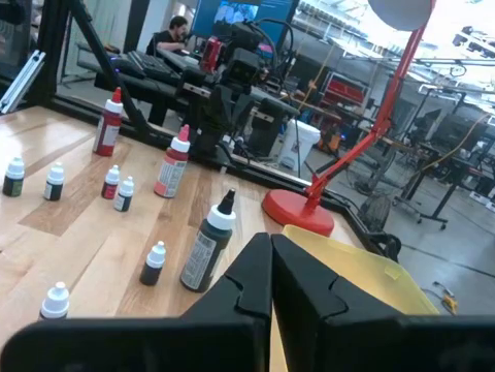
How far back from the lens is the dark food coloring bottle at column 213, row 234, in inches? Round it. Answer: 13 inches
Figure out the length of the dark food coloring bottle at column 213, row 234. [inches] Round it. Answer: 5 inches
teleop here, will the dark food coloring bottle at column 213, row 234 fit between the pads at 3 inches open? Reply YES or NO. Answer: YES
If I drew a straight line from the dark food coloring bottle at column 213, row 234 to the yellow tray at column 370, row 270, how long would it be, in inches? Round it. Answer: 10 inches
